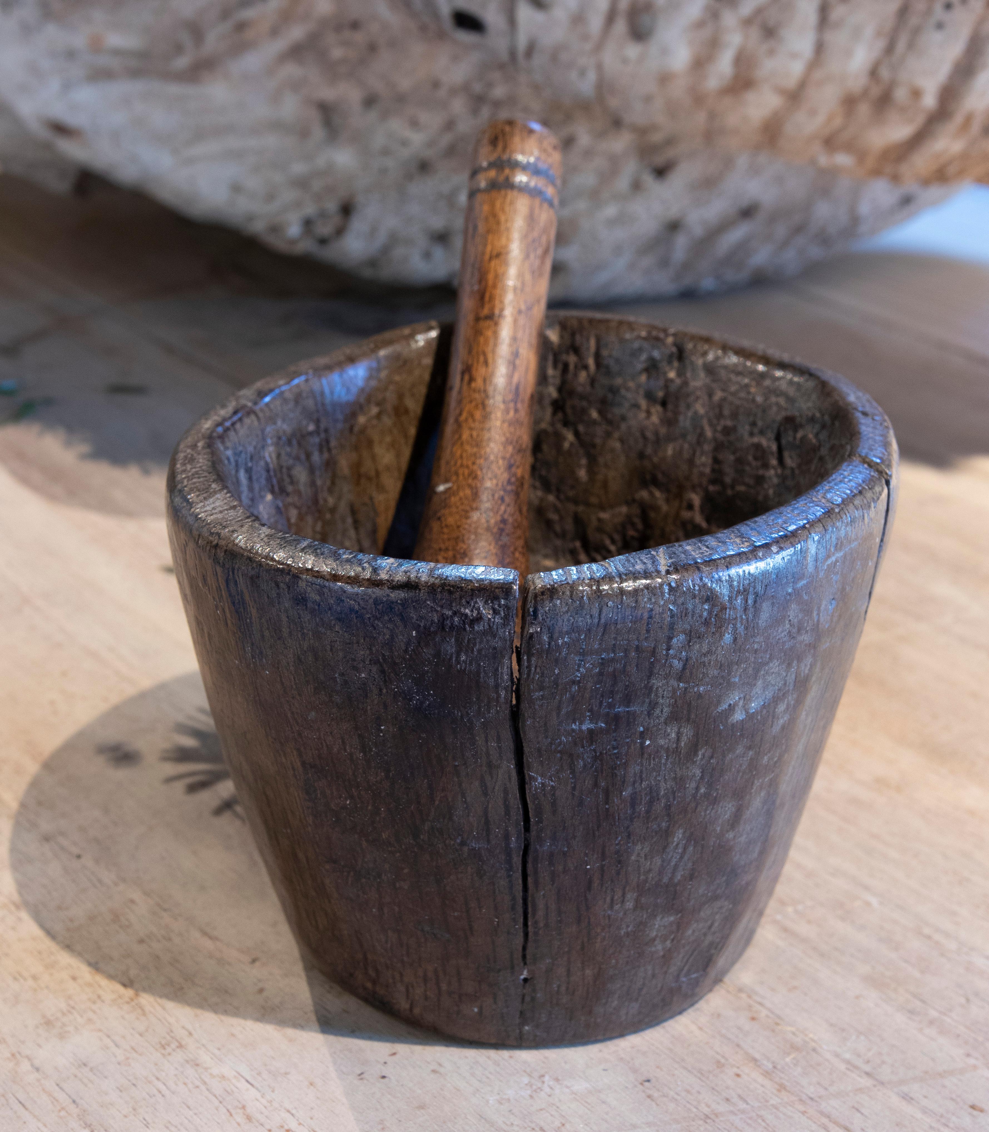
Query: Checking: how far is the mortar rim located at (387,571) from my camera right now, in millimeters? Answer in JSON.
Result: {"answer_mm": 329}
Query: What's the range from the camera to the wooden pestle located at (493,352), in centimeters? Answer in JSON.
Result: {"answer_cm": 41.0}
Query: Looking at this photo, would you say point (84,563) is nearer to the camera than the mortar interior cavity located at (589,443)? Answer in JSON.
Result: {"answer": false}
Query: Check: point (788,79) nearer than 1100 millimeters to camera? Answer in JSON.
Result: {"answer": true}
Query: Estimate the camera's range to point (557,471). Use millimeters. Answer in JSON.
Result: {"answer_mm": 459}
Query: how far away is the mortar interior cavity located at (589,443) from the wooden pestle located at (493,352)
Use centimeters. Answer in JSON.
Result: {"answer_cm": 5.2}
